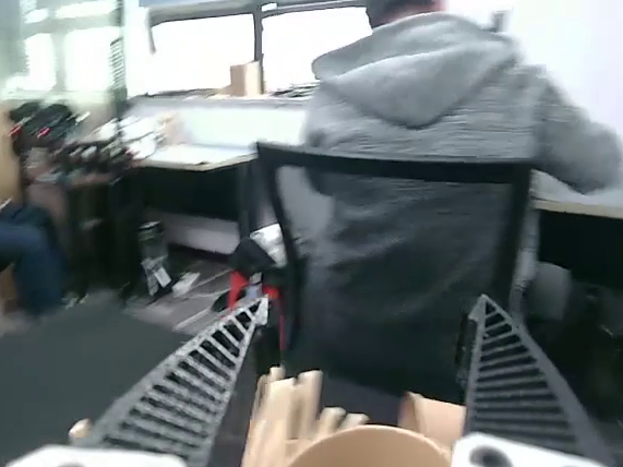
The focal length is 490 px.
Question: Is distance camera to the point at column 67, row 349 smaller than 300 millimeters?
Answer: No

Question: What distance separates the point at column 31, row 144 from the point at column 504, row 147, in millimetres?
Answer: Best guess: 2080 millimeters.

Question: Relative to the point at column 504, row 147, how far back does the point at column 288, row 203 sit, in millimetres?
Answer: Close to 178 millimeters.

Question: Which lies at the greater depth: the point at column 433, row 300 or the point at column 199, row 134?
Answer: The point at column 199, row 134 is more distant.

Question: How far off is the point at column 292, row 82 from whoever took this picture, in millimetres?
Answer: I'd say 2456 millimeters.

Question: Along the viewing direction, how far away is the point at column 31, row 144, in millimetres?
Answer: Somewhere near 2136 millimeters.

